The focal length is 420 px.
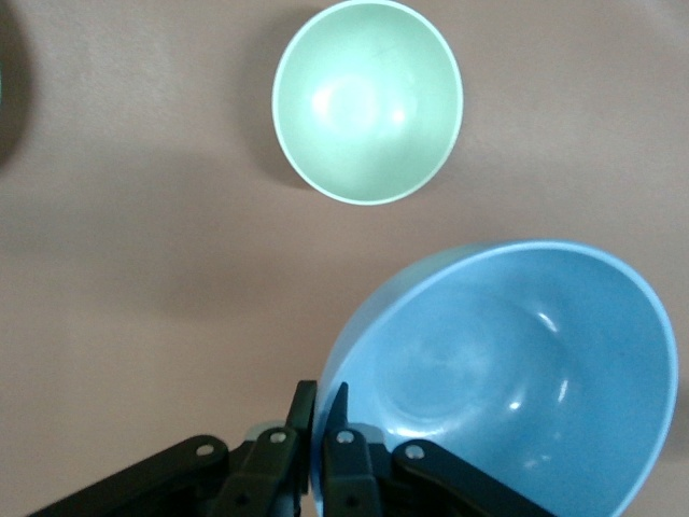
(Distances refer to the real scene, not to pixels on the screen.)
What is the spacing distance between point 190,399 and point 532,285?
341 millimetres

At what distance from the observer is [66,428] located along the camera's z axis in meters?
0.380

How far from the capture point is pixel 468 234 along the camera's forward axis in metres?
0.396

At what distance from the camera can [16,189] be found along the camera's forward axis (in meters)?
0.308

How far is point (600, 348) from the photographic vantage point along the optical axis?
0.170 meters

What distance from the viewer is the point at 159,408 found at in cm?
39.2

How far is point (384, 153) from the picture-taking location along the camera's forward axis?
1.122ft

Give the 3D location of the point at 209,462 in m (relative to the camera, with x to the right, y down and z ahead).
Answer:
(-0.035, 0.051, 0.106)

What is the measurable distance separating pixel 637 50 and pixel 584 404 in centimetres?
35.2

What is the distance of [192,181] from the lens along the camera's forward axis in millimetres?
331

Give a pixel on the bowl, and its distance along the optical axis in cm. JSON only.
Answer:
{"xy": [517, 377], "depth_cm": 19.2}

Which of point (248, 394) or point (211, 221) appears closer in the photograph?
point (211, 221)

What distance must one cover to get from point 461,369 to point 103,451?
1.230 feet

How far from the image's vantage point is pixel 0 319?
337 millimetres

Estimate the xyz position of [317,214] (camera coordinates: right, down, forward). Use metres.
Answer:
(-0.027, -0.042, 0.361)

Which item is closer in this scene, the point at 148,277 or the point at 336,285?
the point at 148,277

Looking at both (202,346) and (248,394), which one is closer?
(202,346)

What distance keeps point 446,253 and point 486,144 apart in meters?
0.267
